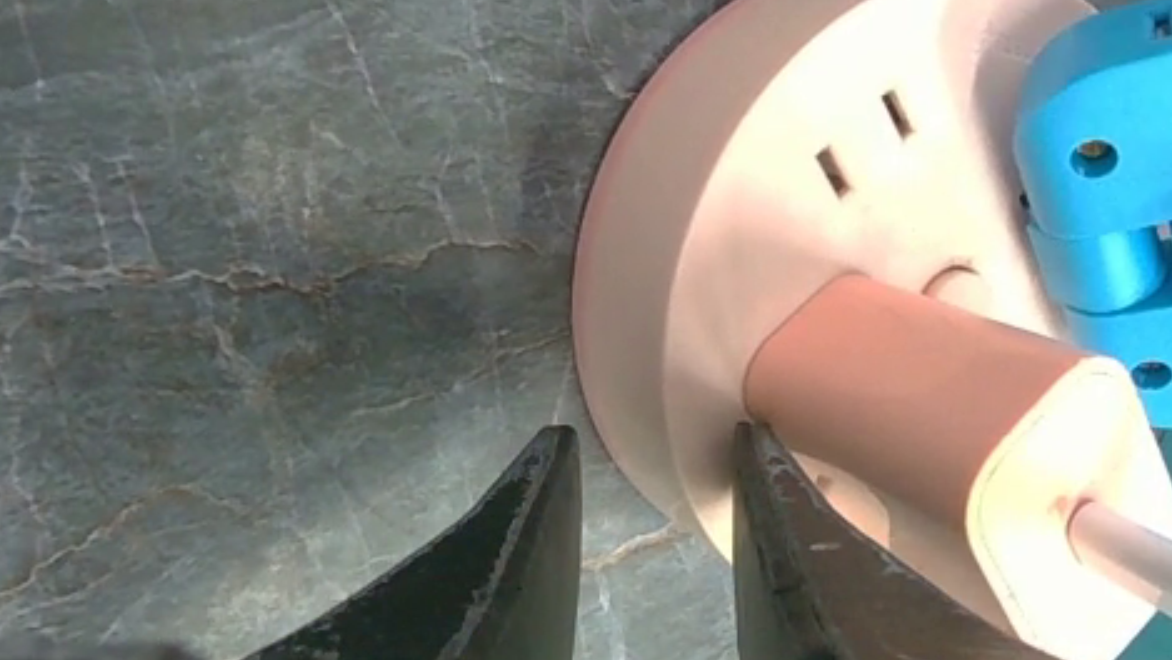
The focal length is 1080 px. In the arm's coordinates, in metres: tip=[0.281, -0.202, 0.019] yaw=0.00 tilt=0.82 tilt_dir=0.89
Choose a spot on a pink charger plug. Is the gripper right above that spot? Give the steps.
Pink charger plug: at (940, 441)
Going straight down, the gripper lands at: (650, 453)
Error right in the image ~ 0.011 m
Error up in the image ~ 0.013 m
Image right, in the arm's axes = (cos(yaw), sin(yaw)) = (cos(0.00), sin(0.00)) = (1.000, 0.000)
Image up, in the arm's axes = (-sin(yaw), cos(yaw)) = (0.000, 1.000)
Move = error right * image right + error up * image up = 0.011 * (1.000, 0.000) + 0.013 * (0.000, 1.000) = (0.011, 0.013) m
Target = tip + move = (0.281, -0.202) + (0.011, 0.013) = (0.292, -0.189) m
Distance to move = sqrt(0.011**2 + 0.013**2) = 0.017 m
Lined up (within 0.02 m)? 0.017 < 0.02, so yes
